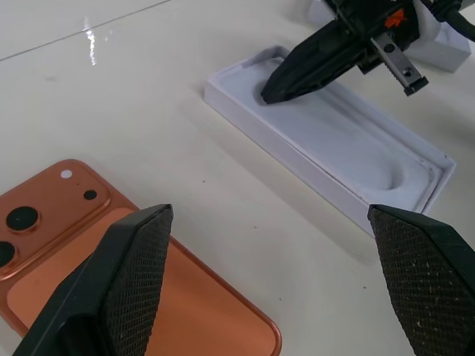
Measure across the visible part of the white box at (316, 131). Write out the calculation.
True size ≈ 18.2 cm
Edge pixels: (225, 69), (428, 208)
Apparent size = √((428 - 225)² + (208 - 69)²) = 246 px
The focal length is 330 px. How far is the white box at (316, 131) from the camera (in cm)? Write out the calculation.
Depth = focal length × true size / apparent size = 330 × 18.2 / 246 = 24.4 cm
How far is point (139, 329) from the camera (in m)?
0.073
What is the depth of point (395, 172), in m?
0.247
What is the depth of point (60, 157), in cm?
21.1
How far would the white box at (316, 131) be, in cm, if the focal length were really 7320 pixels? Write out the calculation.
Depth = focal length × true size / apparent size = 7320 × 18.2 / 246 = 541.6 cm
